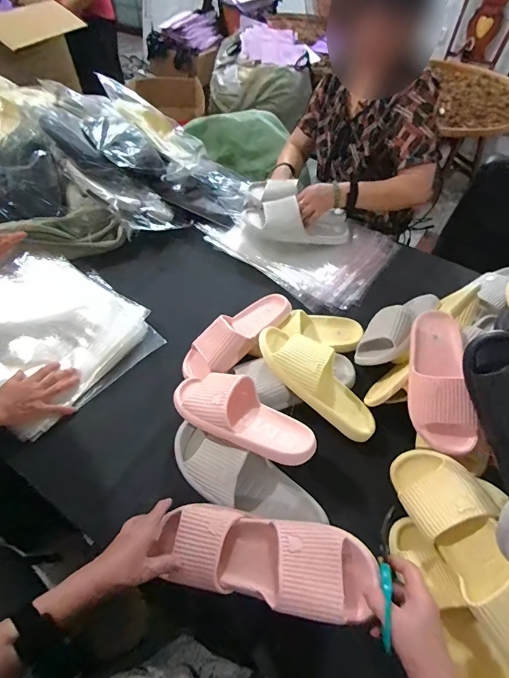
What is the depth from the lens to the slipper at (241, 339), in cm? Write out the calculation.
Opposite edges: (183, 378), (280, 295)
Physical size across the view ≈ 26.4 cm
Apparent size = √((280 − 183)² + (378 − 295)²) = 128 px
Focal length ≈ 370 px
Depth = focal length × physical size ÷ apparent size = 370 × 26.4 ÷ 128 = 76.3 cm
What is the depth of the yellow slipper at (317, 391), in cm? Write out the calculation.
Opposite edges: (267, 327), (373, 433)
Physical size across the view ≈ 27.1 cm
Apparent size = √((373 − 267)² + (433 − 327)²) = 150 px
Depth = focal length × physical size ÷ apparent size = 370 × 27.1 ÷ 150 = 66.8 cm
